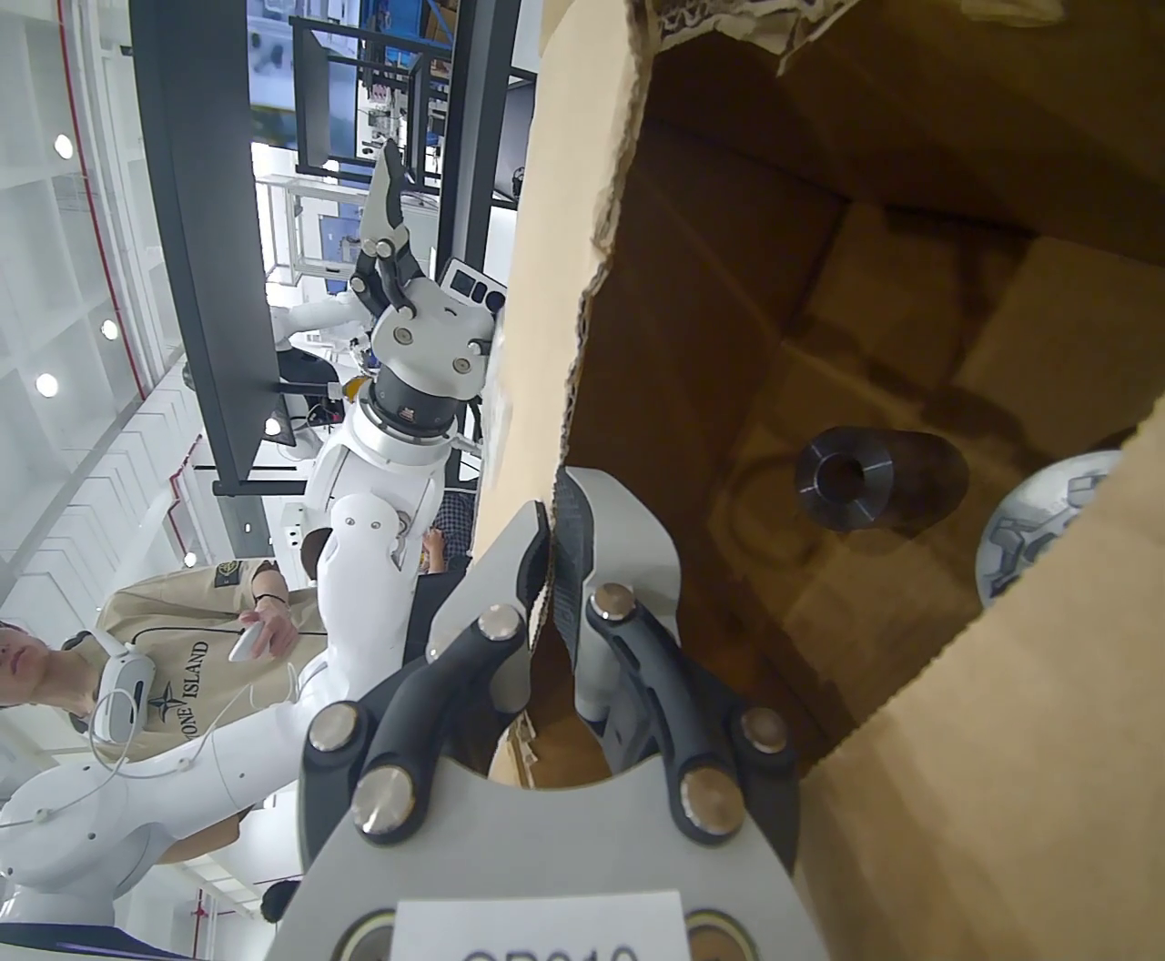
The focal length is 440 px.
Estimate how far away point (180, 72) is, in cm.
40.3
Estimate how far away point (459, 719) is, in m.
0.07
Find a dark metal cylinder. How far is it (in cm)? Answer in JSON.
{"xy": [879, 480], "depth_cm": 14.6}
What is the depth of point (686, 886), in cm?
5.0
